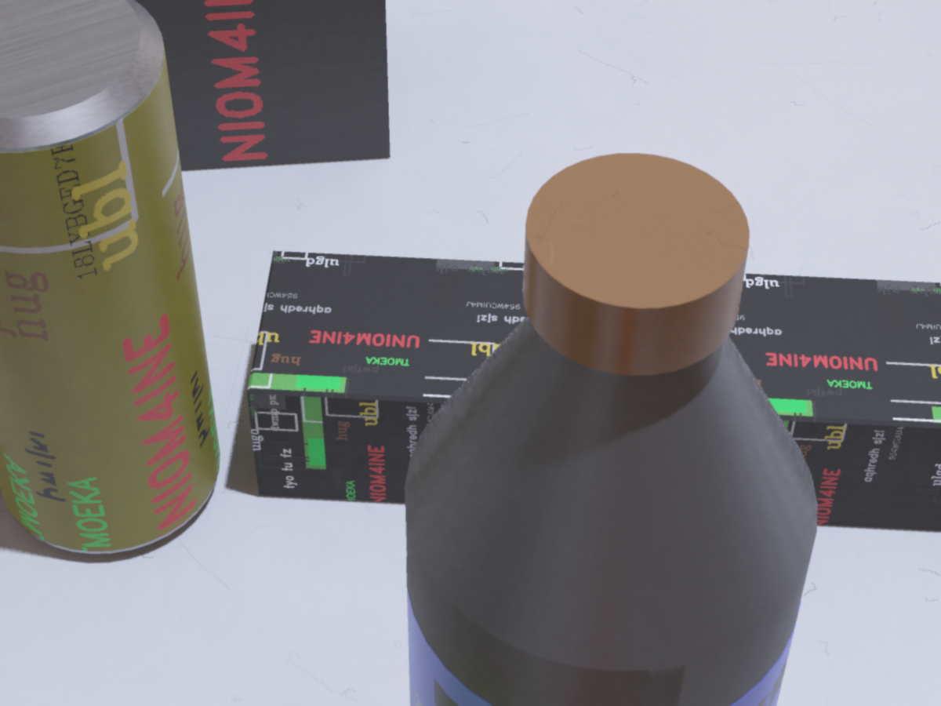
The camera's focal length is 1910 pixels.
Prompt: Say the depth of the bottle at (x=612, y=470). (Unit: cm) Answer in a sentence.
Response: The bottle at (x=612, y=470) has a depth from the camera of 26.6 centimeters.

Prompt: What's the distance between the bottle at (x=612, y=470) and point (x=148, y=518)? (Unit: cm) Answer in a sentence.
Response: Point (x=148, y=518) lies at a distance from the bottle at (x=612, y=470) of about 20.2 centimeters.

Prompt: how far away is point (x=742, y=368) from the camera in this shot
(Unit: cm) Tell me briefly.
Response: Point (x=742, y=368) is at a depth of 27.8 centimeters.

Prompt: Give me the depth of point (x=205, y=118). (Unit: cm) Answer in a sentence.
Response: From where the picture was taken, point (x=205, y=118) is about 53.1 centimeters away.

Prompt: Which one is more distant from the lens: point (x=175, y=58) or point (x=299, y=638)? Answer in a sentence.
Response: Of point (x=175, y=58) and point (x=299, y=638), the more remote from the camera is point (x=175, y=58).

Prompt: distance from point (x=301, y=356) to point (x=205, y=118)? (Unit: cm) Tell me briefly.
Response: distance from point (x=301, y=356) to point (x=205, y=118) is roughly 11.4 centimeters

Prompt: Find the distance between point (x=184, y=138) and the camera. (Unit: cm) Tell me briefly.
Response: Point (x=184, y=138) is at a depth of 53.5 centimeters.

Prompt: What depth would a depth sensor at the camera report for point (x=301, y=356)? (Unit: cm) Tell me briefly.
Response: Judging by eye, point (x=301, y=356) is 44.4 centimeters from the camera.

